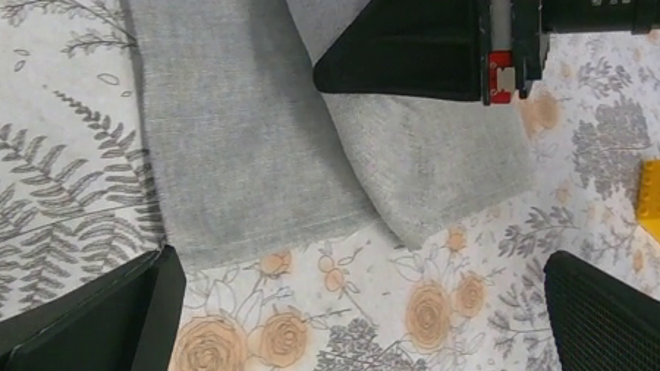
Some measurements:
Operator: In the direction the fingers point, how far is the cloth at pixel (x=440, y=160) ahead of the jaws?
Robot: Something like 17.9 cm.
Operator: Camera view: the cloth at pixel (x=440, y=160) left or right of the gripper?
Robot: The answer is right.
